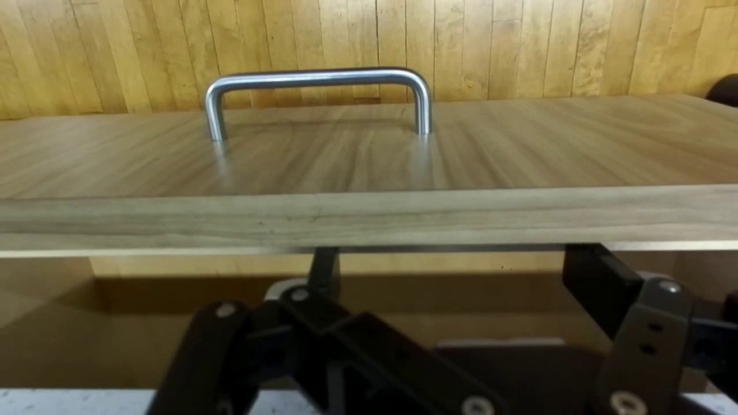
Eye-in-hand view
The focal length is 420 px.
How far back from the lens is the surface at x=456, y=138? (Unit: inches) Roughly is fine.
8
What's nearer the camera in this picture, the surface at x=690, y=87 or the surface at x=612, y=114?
surface at x=612, y=114
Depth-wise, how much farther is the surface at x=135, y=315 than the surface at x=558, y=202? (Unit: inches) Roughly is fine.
6
